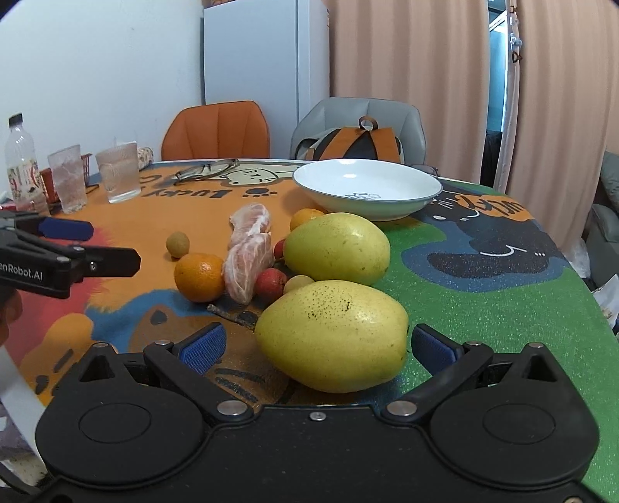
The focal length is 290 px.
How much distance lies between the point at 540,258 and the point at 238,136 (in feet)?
3.792

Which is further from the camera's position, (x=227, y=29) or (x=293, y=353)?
(x=227, y=29)

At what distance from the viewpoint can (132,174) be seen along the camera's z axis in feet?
1.424

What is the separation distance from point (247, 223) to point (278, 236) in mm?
36

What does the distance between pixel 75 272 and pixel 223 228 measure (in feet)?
0.716

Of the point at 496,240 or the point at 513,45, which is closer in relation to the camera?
the point at 496,240

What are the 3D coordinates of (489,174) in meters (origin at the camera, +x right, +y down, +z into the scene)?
(1.039, -0.486, 1.477)

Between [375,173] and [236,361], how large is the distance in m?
0.375

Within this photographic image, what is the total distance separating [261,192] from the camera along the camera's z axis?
1.433ft

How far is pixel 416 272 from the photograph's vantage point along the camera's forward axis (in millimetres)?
250

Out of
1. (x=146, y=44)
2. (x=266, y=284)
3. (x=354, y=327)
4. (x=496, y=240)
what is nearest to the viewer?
(x=354, y=327)

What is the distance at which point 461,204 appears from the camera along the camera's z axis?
1.348 ft

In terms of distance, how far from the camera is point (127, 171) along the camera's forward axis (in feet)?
1.379

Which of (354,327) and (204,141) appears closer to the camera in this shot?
(354,327)

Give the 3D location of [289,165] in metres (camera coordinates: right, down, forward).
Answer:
(-0.061, -0.191, 0.591)

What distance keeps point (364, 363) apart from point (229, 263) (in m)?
0.125

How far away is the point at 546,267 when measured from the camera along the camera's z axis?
256mm

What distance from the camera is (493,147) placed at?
143.0 centimetres

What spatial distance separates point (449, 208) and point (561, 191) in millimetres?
1612

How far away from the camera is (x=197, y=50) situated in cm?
105.1

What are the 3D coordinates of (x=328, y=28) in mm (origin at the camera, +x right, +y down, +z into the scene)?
(60, -1259, 1236)

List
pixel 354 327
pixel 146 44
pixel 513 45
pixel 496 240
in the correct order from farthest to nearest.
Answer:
pixel 513 45
pixel 146 44
pixel 496 240
pixel 354 327

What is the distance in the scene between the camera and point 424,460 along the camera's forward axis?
0.039 metres
